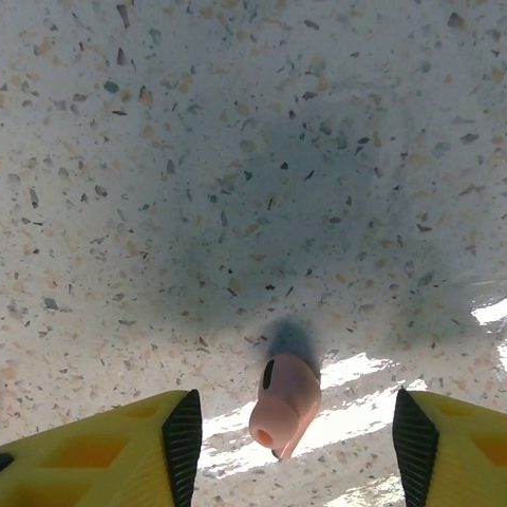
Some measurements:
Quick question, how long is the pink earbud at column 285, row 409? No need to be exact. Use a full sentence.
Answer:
The real-world length of the pink earbud at column 285, row 409 comes to approximately 2 centimetres.
